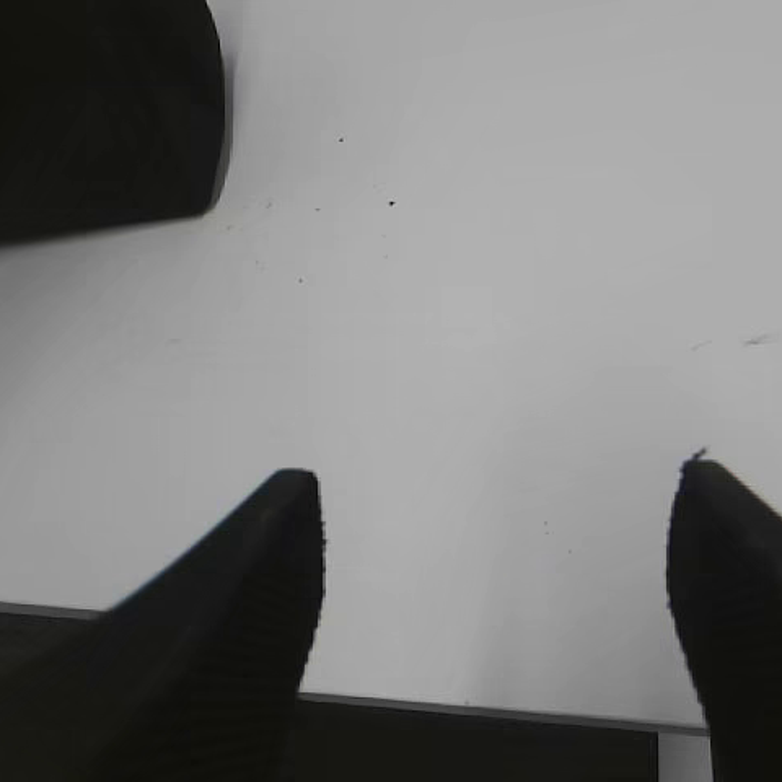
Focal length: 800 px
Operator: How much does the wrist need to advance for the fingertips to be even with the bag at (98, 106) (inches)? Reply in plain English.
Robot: Moving straight along its axis, the tool tip reaches the level of the bag at (98, 106) after 12.7 in.
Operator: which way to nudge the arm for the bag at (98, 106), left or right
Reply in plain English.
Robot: To bring the tool in line with the bag at (98, 106), nudge it left.
